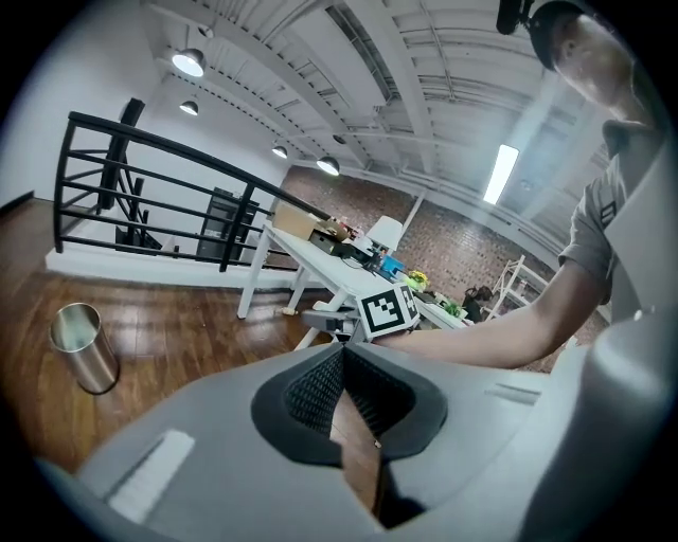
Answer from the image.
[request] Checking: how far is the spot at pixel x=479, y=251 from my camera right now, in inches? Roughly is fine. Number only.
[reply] 97
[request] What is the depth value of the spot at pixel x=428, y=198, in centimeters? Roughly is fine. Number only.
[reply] 306
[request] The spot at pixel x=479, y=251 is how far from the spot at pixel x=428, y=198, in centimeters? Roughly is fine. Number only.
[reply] 152
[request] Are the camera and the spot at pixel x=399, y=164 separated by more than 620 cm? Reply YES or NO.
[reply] NO.
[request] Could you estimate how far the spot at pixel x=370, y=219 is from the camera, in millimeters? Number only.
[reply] 3856
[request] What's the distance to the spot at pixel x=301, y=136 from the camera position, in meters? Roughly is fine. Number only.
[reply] 3.61
